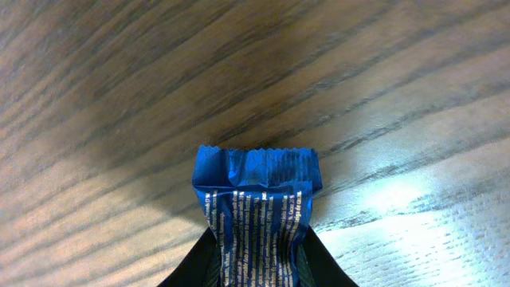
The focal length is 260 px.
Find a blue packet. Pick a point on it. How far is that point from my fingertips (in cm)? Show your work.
Where the fingertips would meet: pixel (253, 235), depth ≈ 9.5 cm
Blue packet: pixel (256, 186), depth ≈ 7.0 cm
Forward = object depth - fingertip depth = 7.0 - 9.5 = -2.5 cm
Right of the fingertips ≈ 0.1 cm
Down from the fingertips ≈ -2.2 cm
Distance = √(forward² + right² + down²) = √((-2.5)² + 0.1² + (-2.2)²) = 3.3 cm
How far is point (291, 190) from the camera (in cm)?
7.0
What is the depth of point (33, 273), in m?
0.118
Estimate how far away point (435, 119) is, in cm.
7.8
